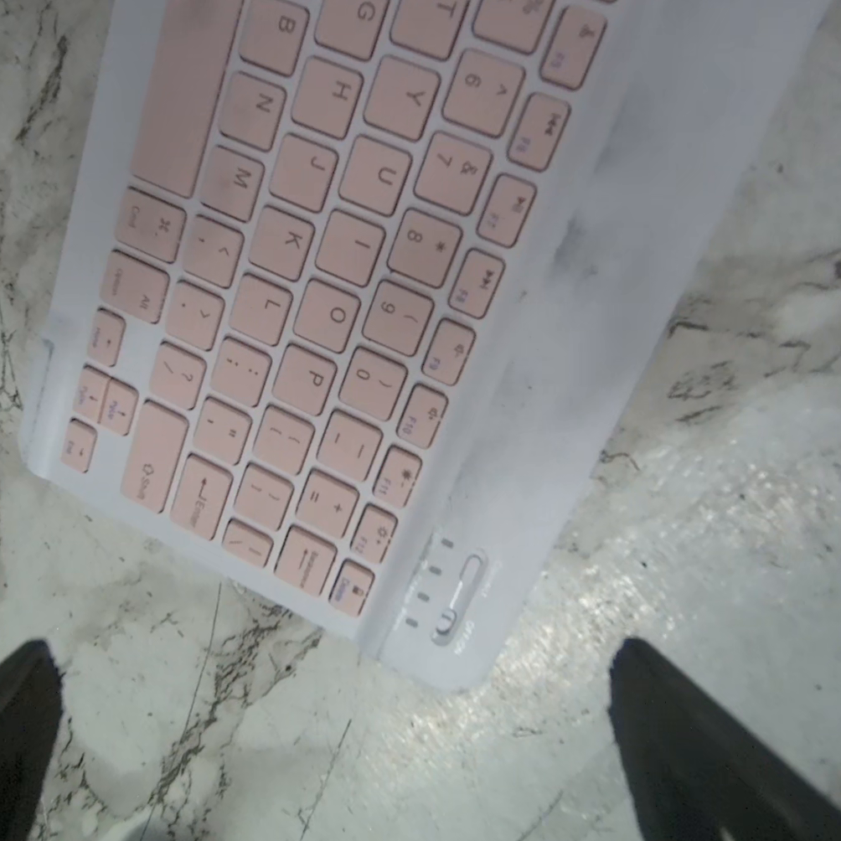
Along the gripper's own axes, the pink keyboard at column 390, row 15 is offset from the fingertips by 11 millimeters right, 98 millimeters up and 95 millimeters forward.
